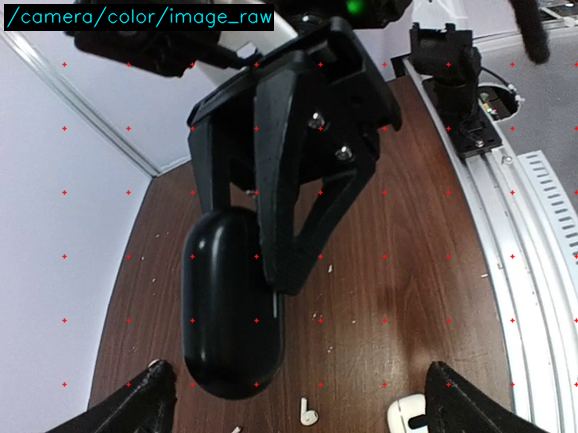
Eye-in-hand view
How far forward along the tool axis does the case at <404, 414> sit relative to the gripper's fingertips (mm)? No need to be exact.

75

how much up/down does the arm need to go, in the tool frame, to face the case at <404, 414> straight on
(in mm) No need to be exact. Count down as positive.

+163

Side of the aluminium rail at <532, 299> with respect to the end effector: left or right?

right

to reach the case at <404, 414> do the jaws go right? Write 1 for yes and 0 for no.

1

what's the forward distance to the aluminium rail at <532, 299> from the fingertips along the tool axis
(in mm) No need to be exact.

126

